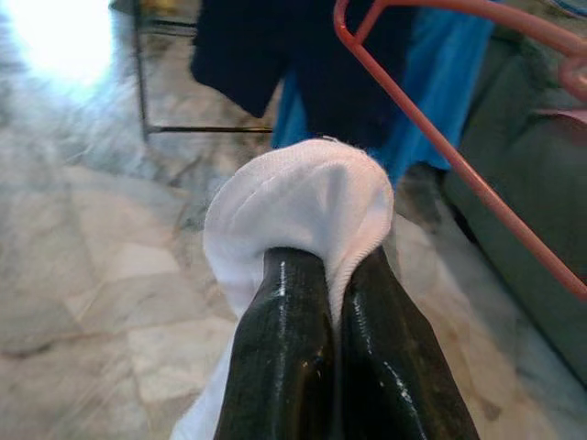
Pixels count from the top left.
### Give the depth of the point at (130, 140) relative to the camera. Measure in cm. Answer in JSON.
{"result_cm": 108.8}

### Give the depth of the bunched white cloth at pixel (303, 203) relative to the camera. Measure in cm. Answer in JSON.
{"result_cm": 7.6}

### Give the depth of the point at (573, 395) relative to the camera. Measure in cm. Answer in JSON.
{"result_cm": 85.7}

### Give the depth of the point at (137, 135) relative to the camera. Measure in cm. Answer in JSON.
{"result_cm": 111.2}

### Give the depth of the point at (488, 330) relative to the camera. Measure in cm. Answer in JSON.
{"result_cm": 92.0}

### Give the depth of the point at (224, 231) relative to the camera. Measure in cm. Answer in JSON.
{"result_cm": 9.3}

